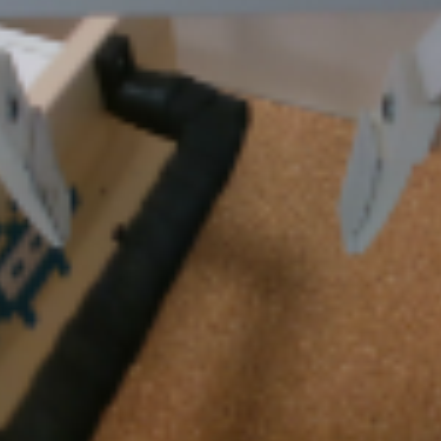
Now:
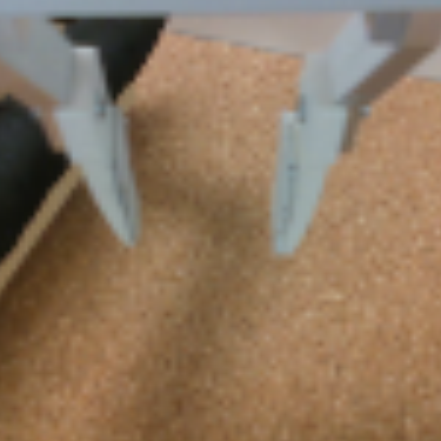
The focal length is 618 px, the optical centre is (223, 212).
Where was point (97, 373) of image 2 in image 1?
[165, 418]
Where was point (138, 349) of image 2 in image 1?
[200, 397]
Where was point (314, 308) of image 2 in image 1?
[352, 362]
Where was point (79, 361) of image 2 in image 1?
[150, 407]
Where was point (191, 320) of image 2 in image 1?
[244, 371]
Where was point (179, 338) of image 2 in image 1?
[235, 387]
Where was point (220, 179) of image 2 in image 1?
[265, 237]
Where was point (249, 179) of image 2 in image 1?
[291, 238]
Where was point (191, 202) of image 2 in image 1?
[240, 259]
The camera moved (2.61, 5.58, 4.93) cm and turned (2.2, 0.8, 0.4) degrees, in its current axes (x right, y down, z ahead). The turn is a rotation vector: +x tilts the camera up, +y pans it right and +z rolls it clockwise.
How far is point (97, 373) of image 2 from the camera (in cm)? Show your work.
In image 1: (165, 418)
Lens distortion: small
Corrected for the turn = (165, 418) rotated by (-2.2, -0.8, -0.4) degrees = (157, 445)
Disparity in y = 445 − 373 = 72 px
Pixels from centre = 445 − 212 = 233 px
Depth = (focal length × move down − pixels from centre × move ahead) / disparity = (618 × 5.58 − 233 × 4.93) / 72 = (3448.44 − 1148.69) / 72 = 2299.75 / 72 = 31.9 cm
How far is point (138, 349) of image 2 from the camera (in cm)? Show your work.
In image 1: (200, 397)
Lens distortion: small
Corrected for the turn = (200, 397) rotated by (-2.2, -0.8, -0.4) degrees = (192, 423)
Disparity in y = 423 − 349 = 74 px
Pixels from centre = 423 − 212 = 211 px
Depth = (focal length × move down − pixels from centre × move ahead) / disparity = (618 × 5.58 − 211 × 4.93) / 74 = (3448.44 − 1040.23) / 74 = 2408.21 / 74 = 32.5 cm
